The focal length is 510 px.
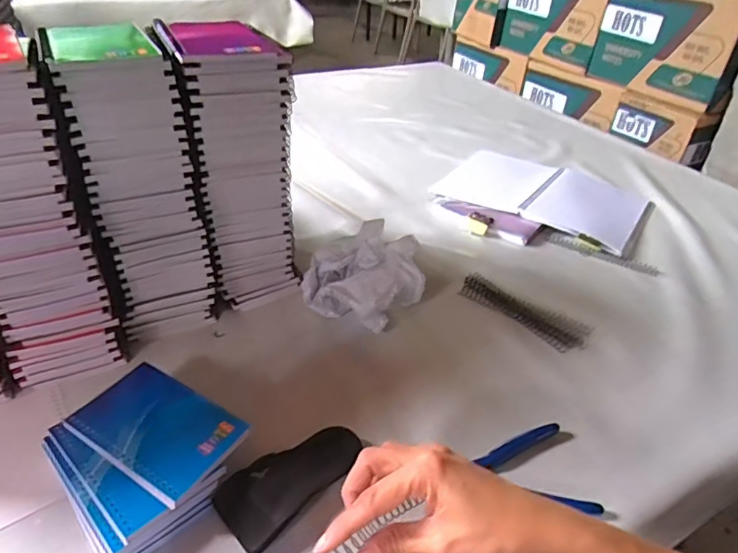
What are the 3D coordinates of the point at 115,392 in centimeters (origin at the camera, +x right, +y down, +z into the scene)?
(-22.0, 10.1, 44.1)

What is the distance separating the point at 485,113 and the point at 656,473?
892mm

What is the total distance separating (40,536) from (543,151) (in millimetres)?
989

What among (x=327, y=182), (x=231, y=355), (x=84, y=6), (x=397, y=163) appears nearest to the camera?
(x=231, y=355)

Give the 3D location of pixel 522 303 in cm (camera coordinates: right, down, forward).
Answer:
(18.1, 3.2, 60.3)

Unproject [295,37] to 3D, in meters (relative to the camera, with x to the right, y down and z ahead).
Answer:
(-0.334, -1.080, 2.301)

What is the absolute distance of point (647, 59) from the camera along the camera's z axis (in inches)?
56.16

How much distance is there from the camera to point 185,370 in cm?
50.5

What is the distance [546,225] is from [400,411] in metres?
0.41

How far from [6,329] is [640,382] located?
1.941 feet

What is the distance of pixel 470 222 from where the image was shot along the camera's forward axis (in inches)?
29.14

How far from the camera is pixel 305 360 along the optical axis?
516mm

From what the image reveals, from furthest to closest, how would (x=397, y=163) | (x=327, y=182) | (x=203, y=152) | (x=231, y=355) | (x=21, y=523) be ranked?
1. (x=397, y=163)
2. (x=327, y=182)
3. (x=231, y=355)
4. (x=203, y=152)
5. (x=21, y=523)

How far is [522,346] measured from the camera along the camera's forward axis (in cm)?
55.9

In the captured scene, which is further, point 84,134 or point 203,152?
point 203,152

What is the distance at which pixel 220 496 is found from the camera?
0.39 m

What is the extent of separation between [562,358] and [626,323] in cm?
9.6

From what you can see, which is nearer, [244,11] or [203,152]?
[203,152]

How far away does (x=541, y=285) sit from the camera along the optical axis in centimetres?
63.8

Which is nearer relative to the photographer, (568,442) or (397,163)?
(568,442)

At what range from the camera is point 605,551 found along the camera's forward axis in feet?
0.94

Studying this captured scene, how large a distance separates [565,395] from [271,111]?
39.3cm

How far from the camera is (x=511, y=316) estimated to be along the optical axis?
589 millimetres
